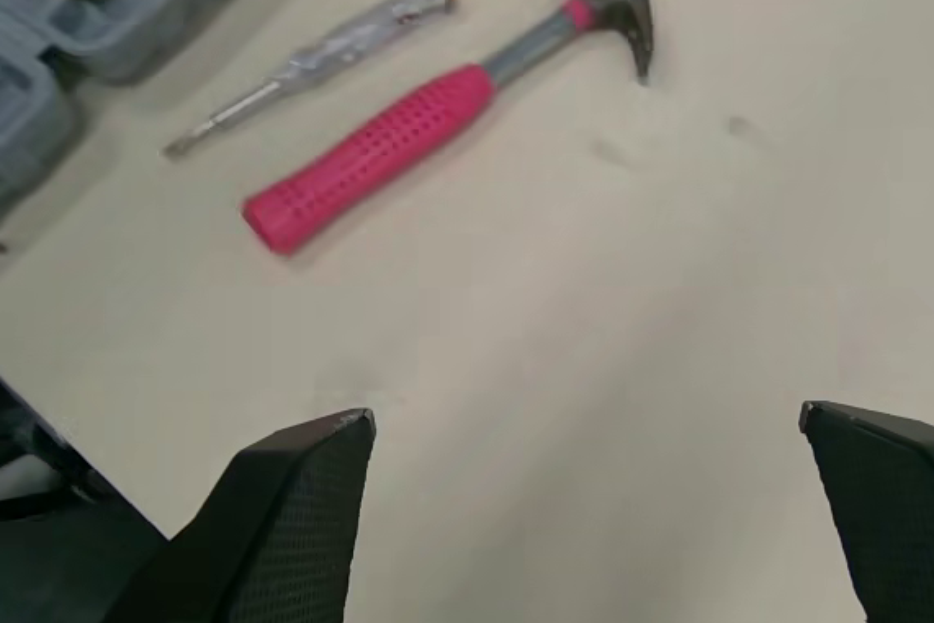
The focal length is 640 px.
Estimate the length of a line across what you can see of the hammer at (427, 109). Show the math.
Physical span ≈ 15.2 cm
Opposite edges: (301, 170), (649, 2)
Apparent span = √((649 - 301)² + (170 - 2)²) = 386 px
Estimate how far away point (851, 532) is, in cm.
8.9
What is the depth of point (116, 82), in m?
0.256
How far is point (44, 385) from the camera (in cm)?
22.3
